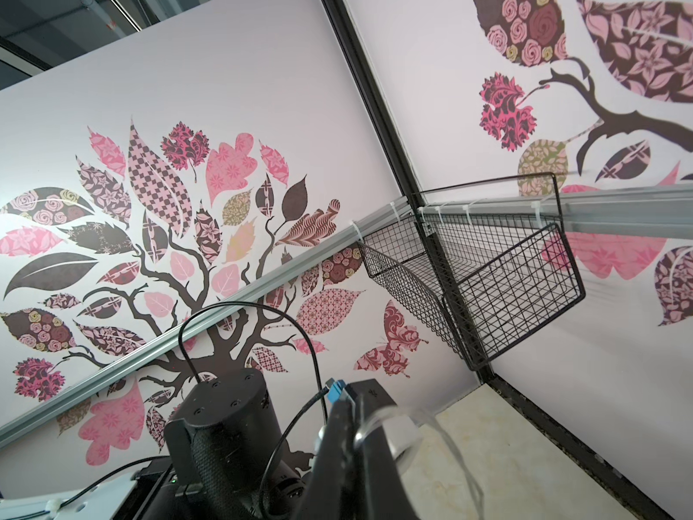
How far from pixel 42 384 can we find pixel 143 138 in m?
0.490

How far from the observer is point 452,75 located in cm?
38.2

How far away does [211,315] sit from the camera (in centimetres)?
59.9

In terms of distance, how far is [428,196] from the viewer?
599 mm

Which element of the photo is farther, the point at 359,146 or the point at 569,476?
the point at 359,146

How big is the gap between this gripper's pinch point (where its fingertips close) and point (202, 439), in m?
0.166

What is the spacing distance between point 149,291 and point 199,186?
222 millimetres

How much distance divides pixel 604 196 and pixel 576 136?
2.43 inches

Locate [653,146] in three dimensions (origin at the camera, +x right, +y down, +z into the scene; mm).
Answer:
(250, -86, 226)

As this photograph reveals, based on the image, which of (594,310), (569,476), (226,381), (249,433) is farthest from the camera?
(569,476)

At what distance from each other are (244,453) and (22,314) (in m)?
0.647

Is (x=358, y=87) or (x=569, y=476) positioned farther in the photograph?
(x=358, y=87)

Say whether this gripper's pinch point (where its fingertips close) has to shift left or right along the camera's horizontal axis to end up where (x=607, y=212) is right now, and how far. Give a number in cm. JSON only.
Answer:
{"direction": "right", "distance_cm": 23.5}

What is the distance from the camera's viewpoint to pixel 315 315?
667 millimetres

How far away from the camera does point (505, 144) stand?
0.359 m

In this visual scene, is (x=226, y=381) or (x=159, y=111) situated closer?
(x=226, y=381)

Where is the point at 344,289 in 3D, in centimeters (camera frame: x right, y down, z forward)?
(-0.3, 6.1, 67.0)

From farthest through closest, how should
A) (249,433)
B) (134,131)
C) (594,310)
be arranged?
1. (134,131)
2. (594,310)
3. (249,433)

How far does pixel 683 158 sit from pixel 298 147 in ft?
1.812

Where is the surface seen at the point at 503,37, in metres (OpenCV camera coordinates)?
(0.165, -0.218, 0.293)

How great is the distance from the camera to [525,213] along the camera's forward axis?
33.5 centimetres

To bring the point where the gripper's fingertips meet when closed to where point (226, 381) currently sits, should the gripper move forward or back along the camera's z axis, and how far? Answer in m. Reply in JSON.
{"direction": "forward", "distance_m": 0.146}

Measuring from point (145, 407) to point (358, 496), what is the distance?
74.8cm

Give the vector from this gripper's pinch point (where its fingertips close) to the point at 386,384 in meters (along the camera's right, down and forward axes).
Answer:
(0.097, 0.235, 0.625)

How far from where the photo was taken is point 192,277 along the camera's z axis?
0.611 metres

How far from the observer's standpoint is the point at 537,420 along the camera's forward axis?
1.848 ft

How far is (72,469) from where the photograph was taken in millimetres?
630
